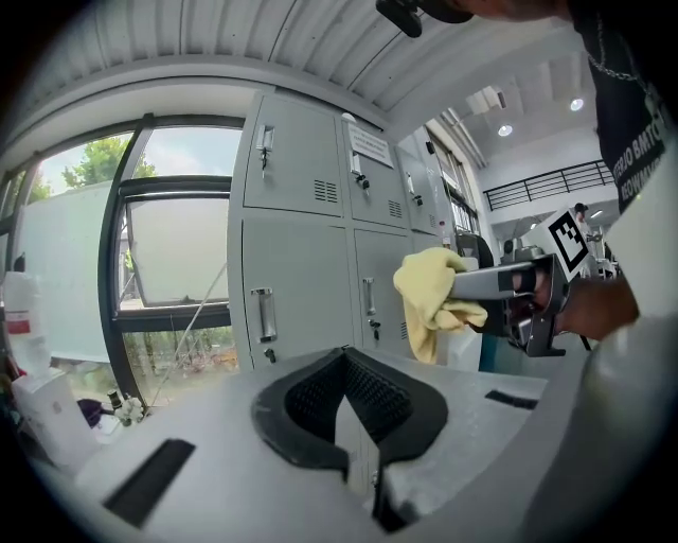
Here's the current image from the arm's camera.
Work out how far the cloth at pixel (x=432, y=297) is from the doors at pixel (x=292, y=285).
Going straight from the cloth at pixel (x=432, y=297) to the doors at pixel (x=292, y=285) covers 28.0 cm.
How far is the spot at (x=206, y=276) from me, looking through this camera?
Relative to the camera, the spot at (x=206, y=276) sits at a depth of 91.9 cm.
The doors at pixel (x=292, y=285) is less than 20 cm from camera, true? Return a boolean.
False
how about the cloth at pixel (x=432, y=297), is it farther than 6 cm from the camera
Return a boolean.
True
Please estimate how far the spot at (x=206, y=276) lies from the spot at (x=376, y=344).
The distance from the spot at (x=206, y=276) to the spot at (x=376, y=344) is 115.1 cm.
